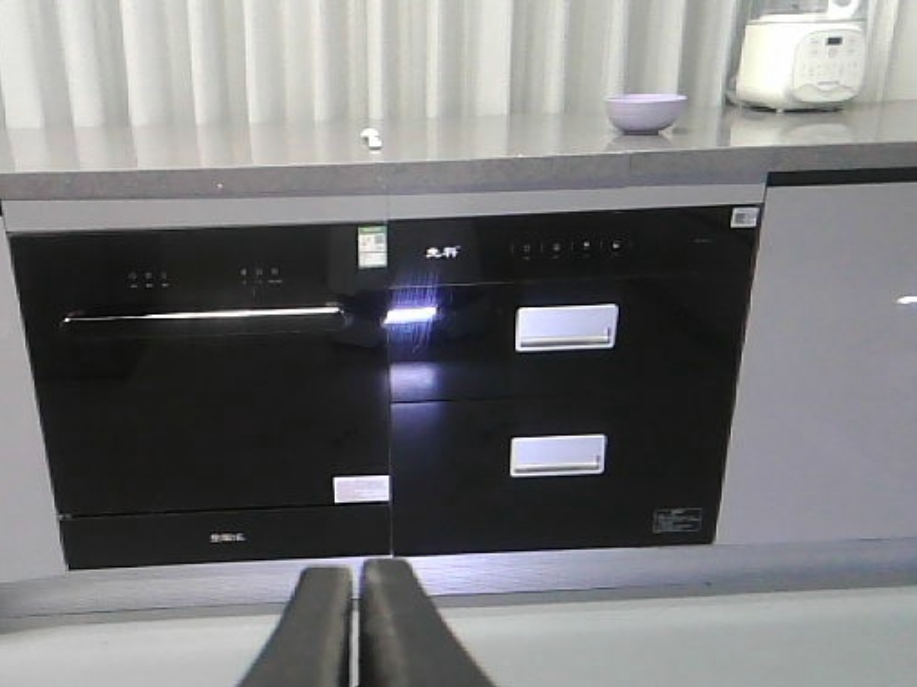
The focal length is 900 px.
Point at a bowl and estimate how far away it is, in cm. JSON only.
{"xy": [644, 112], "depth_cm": 152.7}
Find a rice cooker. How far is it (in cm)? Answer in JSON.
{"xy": [803, 64], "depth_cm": 163.1}
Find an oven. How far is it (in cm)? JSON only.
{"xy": [207, 380], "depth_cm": 143.9}
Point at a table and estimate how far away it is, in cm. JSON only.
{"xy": [154, 174], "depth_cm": 131.2}
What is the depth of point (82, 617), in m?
1.635
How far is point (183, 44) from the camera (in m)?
1.844
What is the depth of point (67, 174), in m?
1.311
